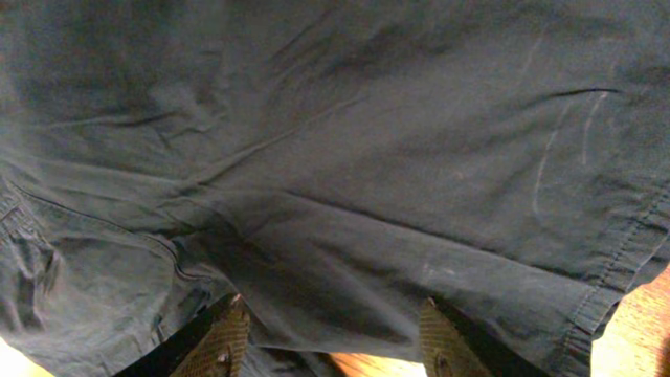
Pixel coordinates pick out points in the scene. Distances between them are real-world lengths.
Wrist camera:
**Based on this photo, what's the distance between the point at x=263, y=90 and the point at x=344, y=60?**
About 56 millimetres

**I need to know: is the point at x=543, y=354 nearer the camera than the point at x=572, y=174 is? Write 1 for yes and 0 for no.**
0

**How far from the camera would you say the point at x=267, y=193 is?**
About 232 millimetres

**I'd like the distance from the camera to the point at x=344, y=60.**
About 196 millimetres

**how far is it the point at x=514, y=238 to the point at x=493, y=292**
About 37 millimetres

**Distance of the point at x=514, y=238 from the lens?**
About 193 millimetres

